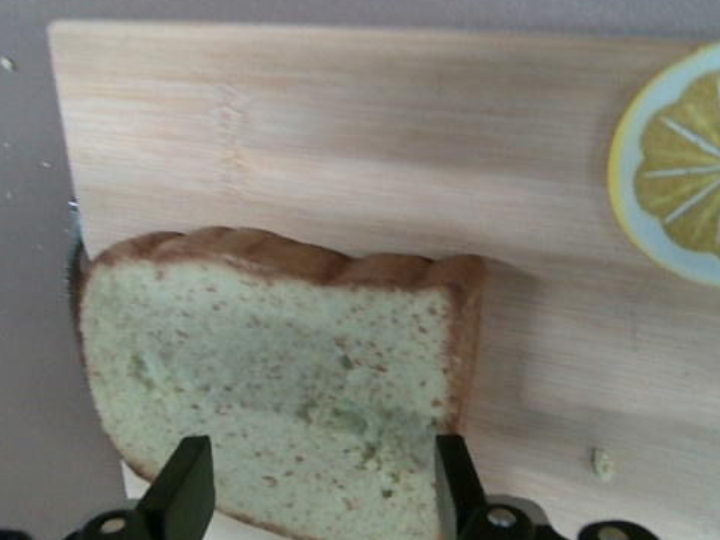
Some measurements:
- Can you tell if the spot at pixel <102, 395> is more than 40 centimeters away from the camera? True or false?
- False.
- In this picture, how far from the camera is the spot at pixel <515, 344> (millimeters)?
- 175 millimeters.
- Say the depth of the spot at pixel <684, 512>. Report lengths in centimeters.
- 18 centimeters.
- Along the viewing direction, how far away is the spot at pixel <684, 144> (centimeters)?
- 14 centimeters.
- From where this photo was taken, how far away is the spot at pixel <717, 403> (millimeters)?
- 159 millimeters.
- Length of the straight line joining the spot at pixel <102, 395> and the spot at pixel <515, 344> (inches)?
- 6 inches.
